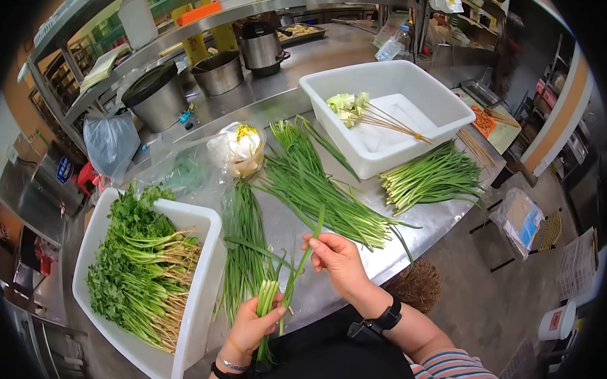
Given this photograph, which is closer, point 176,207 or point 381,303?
point 381,303

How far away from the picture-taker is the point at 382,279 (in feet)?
1.357

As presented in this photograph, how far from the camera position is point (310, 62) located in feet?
6.723

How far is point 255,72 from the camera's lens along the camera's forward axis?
26.09 inches

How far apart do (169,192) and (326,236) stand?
38.0 cm

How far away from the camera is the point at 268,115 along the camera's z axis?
69.4 cm

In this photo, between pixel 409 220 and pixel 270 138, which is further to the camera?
pixel 270 138

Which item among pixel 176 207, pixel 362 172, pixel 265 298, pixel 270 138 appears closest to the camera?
pixel 265 298

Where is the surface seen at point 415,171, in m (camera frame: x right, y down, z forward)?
(0.298, -0.047, 0.491)

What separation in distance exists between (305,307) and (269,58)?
0.748 metres

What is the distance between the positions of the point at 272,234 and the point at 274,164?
8.36 inches

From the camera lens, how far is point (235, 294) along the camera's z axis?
404 millimetres

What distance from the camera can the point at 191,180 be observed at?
0.525m

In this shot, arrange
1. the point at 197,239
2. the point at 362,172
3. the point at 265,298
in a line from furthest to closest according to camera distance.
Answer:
the point at 362,172 → the point at 197,239 → the point at 265,298

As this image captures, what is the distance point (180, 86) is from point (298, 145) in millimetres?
472

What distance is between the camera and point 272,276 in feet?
1.403

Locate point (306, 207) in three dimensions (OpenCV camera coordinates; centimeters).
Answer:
(0.7, 4.4, 50.8)

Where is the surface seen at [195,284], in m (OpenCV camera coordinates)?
(-0.182, 0.162, 0.288)

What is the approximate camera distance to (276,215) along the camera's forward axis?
0.512 meters

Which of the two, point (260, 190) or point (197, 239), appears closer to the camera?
point (197, 239)

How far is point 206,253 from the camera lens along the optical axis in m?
0.320

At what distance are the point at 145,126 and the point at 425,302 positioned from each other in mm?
1230

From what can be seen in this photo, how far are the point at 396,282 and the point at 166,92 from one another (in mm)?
1011
